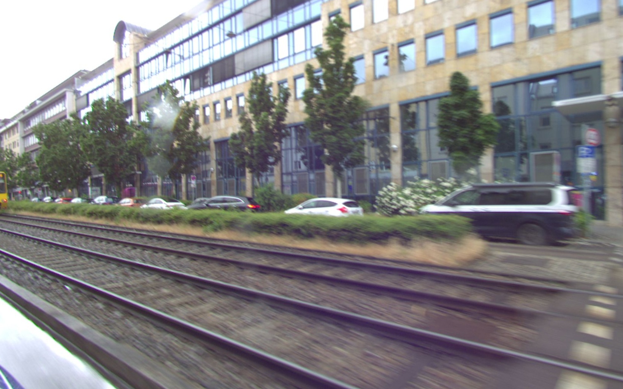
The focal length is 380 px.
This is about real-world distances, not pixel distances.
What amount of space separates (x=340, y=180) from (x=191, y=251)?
10652 mm

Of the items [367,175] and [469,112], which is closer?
[469,112]

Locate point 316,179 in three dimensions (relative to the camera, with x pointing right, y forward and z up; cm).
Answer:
(31, 2607, 100)

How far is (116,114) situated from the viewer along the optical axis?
38568 mm

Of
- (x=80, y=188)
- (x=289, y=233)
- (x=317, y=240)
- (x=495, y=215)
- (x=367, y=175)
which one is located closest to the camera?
(x=317, y=240)

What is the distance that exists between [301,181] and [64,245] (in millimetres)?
16079

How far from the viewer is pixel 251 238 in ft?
41.2

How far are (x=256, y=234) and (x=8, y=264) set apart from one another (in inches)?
261

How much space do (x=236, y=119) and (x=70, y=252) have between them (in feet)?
70.4

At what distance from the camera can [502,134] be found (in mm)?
18446

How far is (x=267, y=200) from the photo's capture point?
23.2m

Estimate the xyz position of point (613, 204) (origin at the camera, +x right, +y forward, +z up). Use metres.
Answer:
(12.33, 15.63, -0.39)

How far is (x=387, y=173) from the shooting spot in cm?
2264

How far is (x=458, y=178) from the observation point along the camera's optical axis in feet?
64.8

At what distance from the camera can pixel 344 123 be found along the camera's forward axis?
20.2m

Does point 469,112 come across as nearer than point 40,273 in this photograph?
No

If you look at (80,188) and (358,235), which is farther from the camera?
(80,188)

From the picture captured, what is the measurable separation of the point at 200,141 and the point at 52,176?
3095 cm

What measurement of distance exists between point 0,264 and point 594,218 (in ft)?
60.6

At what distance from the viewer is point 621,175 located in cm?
1546

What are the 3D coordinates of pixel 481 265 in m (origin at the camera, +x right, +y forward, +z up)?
(3.57, 8.00, -1.46)

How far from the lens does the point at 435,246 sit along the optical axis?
843cm

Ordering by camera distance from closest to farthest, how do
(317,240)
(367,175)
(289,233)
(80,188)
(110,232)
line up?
(317,240)
(289,233)
(110,232)
(367,175)
(80,188)
